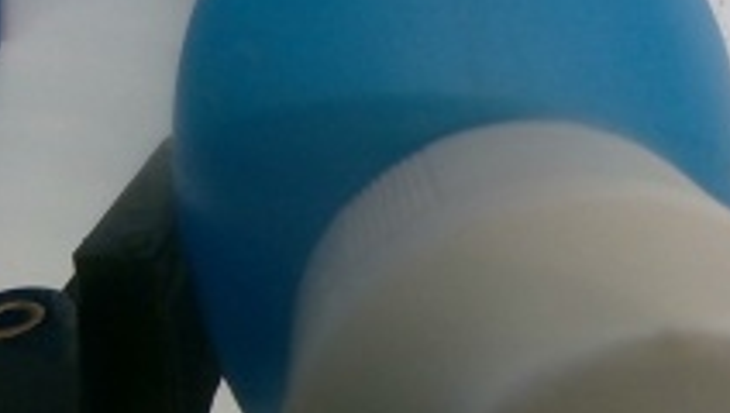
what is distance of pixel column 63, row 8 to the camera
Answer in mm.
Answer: 233 mm
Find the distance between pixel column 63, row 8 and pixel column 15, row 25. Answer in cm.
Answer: 1.6 cm
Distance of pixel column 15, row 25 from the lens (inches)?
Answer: 9.2 in
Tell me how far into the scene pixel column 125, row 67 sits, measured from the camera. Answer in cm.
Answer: 24.1 cm
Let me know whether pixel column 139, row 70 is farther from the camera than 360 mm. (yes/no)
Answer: no
